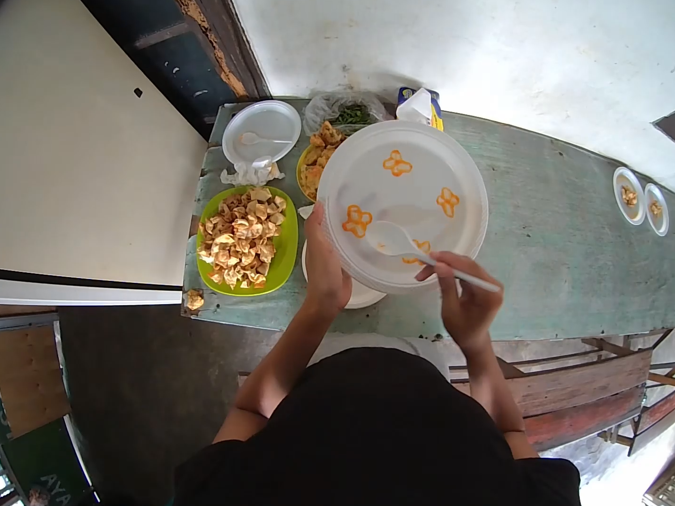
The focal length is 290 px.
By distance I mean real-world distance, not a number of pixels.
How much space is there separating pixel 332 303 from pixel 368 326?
340mm

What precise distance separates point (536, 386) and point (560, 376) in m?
0.112

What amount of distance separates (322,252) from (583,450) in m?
2.335

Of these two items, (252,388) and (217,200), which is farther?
(217,200)

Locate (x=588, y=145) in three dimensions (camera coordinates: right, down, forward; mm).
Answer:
(794, -367, 626)

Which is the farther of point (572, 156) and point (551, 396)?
point (551, 396)

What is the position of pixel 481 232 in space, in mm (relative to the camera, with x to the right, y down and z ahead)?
(175, -27, 326)

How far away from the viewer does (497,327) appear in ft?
1.947

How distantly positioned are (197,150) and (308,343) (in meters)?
0.742

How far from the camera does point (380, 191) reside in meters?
0.345

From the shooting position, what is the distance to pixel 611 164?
0.610m

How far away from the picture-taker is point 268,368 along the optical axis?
0.335 metres

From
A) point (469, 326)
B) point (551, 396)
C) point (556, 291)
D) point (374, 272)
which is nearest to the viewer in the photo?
point (469, 326)

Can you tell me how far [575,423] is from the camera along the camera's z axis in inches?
28.74

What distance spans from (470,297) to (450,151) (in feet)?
0.595

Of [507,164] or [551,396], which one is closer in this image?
[507,164]

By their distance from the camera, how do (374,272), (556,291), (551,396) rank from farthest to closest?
(551,396) → (556,291) → (374,272)

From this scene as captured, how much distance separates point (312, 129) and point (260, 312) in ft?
1.485

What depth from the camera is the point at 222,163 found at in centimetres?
68.2

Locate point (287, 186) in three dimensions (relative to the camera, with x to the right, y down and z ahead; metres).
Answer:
(-0.120, -0.158, 0.674)

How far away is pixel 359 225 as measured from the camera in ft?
1.123

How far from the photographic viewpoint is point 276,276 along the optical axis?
0.628 metres

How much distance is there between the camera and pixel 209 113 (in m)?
0.789
